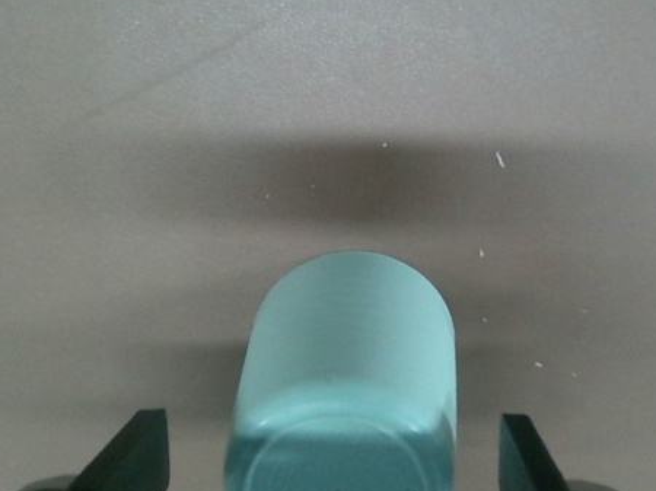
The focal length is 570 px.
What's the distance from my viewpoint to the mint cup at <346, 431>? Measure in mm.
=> I'd say 127 mm.
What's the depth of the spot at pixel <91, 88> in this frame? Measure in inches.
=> That's 7.7 in.
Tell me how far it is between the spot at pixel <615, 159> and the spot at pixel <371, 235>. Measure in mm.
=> Around 90 mm, point to point.
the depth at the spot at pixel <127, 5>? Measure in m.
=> 0.187 m from the camera.
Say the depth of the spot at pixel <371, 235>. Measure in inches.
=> It's roughly 7.9 in from the lens.
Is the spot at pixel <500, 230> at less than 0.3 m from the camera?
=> Yep.
